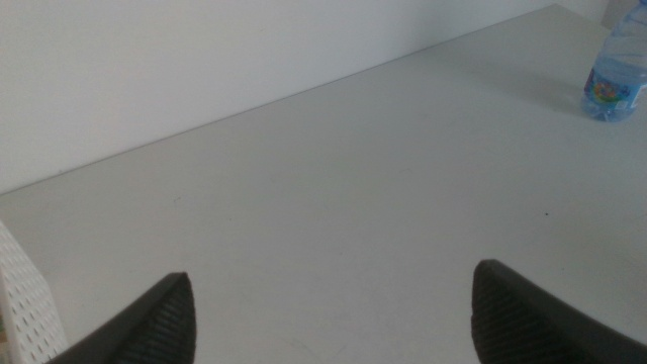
Operator: Estimate the vertical offset, in the gripper frame, from the end-effector axis to the dustbin at pixel x=20, y=304.
[a] down: 14 cm
[b] up: 14 cm
Robot: [a] down: 14 cm
Operator: Tell me which way, left or right, the TCP should go for the dustbin at pixel x=20, y=304.
[a] right
[b] left
Robot: [b] left
Operator: Please estimate how far the dustbin at pixel x=20, y=304 lies ahead of the gripper tips along its pointing axis.
[a] 36 cm
[b] 65 cm
[c] 118 cm
[d] 19 cm
Robot: [d] 19 cm
